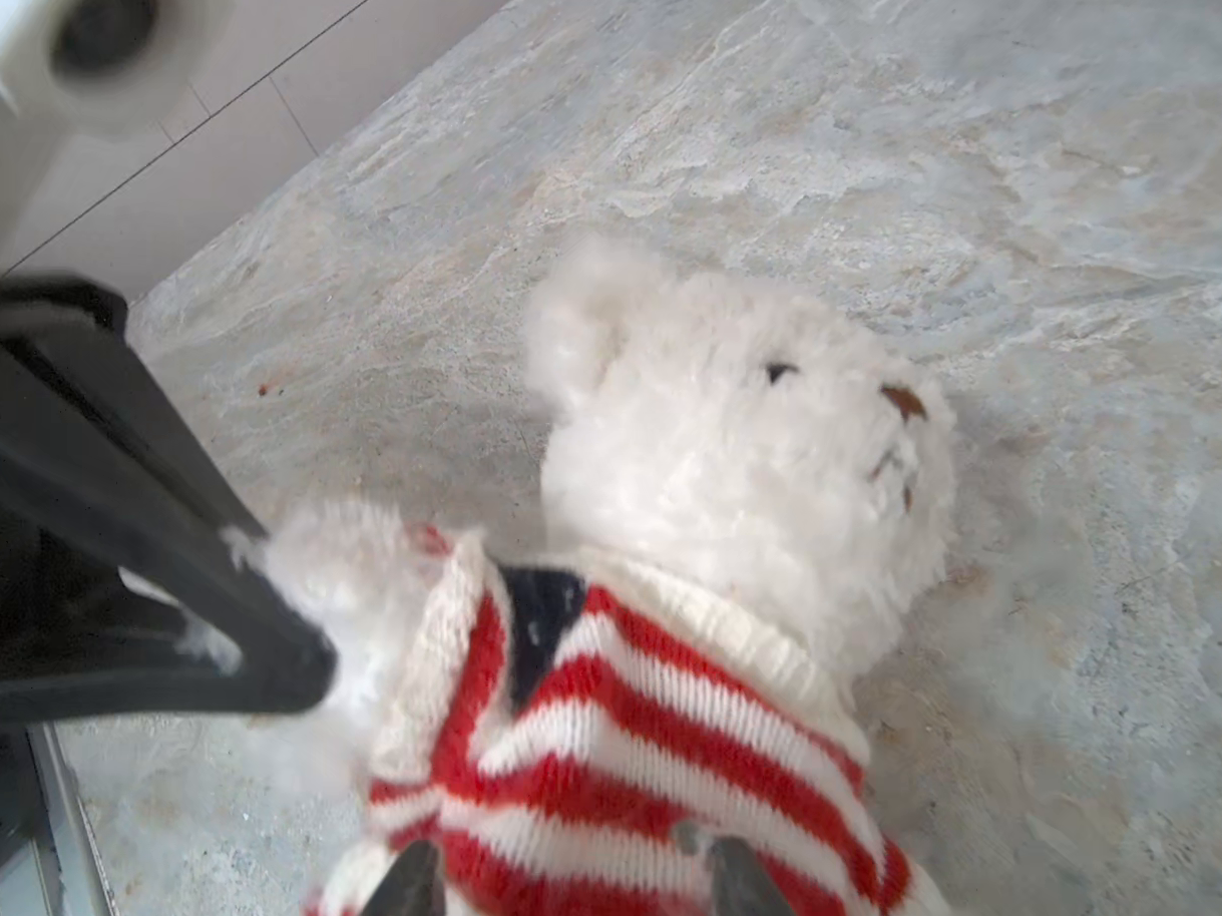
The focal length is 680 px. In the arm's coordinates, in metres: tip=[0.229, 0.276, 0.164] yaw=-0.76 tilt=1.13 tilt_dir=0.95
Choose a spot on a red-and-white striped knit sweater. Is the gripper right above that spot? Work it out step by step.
Red-and-white striped knit sweater: at (623, 730)
Where the gripper would land: (578, 896)
Offset right in the image ~ 0.008 m
Offset up in the image ~ 0.025 m
Image right, in the arm's axes = (cos(yaw), sin(yaw)) = (cos(-0.76), sin(-0.76)) = (0.725, -0.689)
Image up, in the arm's axes = (-sin(yaw), cos(yaw)) = (0.689, 0.725)
Move = offset right * image right + offset up * image up = 0.008 * (0.725, -0.689) + 0.025 * (0.689, 0.725) = (0.023, 0.013) m
New position = tip + move = (0.229, 0.276) + (0.023, 0.013) = (0.252, 0.289) m
Length of the move = sqrt(0.023**2 + 0.013**2) = 0.026 m
Lined up (within 0.02 m)? 0.026 >= 0.02, so no
